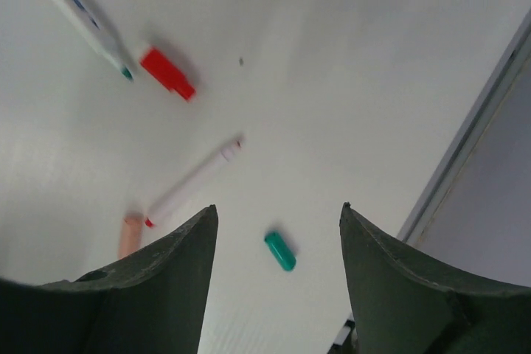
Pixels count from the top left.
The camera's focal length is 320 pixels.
If the image were mirrored left to right before planning, on which side, right or left, would the red cap @ <156, 64> appear?
[1] left [2] right
2
If the robot kept only the left half of the image, would the red cap @ <156, 64> still be visible?
[1] no [2] yes
2
